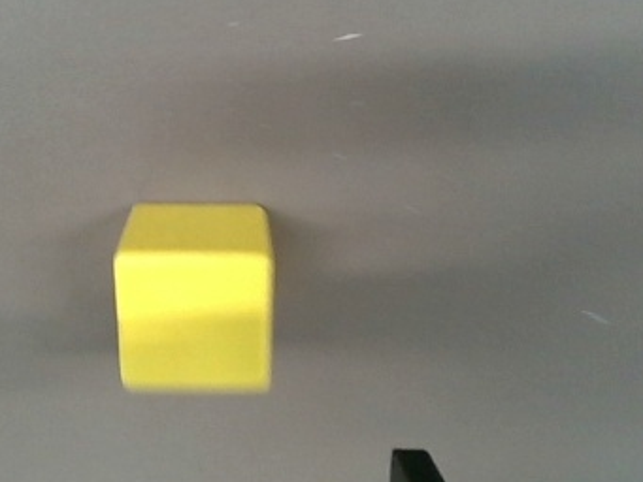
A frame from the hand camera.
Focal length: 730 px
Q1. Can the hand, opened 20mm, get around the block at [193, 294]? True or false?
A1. false

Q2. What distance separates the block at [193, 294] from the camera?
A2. It's about 226mm away.

